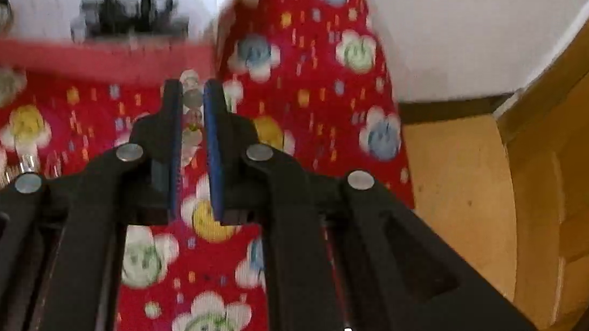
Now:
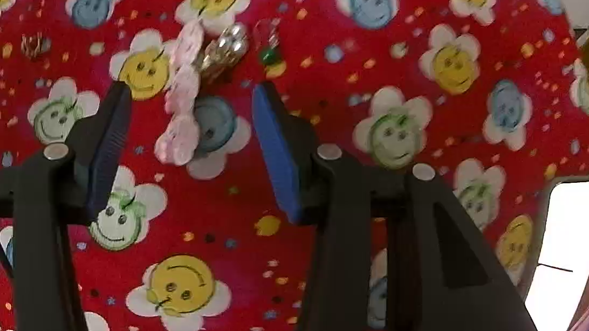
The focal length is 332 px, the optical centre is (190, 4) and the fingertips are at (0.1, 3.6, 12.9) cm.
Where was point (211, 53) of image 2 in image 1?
[11, 175]
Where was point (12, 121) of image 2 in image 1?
out of view
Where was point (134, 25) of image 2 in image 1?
out of view
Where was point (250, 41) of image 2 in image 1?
[41, 169]
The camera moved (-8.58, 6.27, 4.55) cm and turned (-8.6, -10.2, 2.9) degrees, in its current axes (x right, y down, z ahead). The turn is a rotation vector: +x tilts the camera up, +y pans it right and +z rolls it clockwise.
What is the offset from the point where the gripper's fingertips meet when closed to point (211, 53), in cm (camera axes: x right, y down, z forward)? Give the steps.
In image 1: (11, 175)
Lens distortion: too large to triangulate
Depth: about 15.4 cm
Right of the camera = (x - centre x) * depth / focal length = (211 - 190) * 15.4 / 332 = 1.0 cm
Down from the camera = (y - centre y) * depth / focal length = (53 - 4) * 15.4 / 332 = 2.3 cm
Offset = (right, down, depth) - fingertips = (1.0, 2.3, 15.4) - (0.1, 3.6, 12.9) = (0.9, -1.3, 2.5) cm
Between the fingers? no
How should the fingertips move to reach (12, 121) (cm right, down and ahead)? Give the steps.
In image 1: out of view, so can't triangulate
Depth: about 15.6 cm
Right of the camera: about -9.8 cm
Down from the camera: about 6.5 cm
Offset = (right, down, depth) - fingertips = (-9.8, 6.5, 15.6) - (0.1, 3.6, 12.9) = (-9.9, 2.9, 2.7) cm
Between the fingers? no
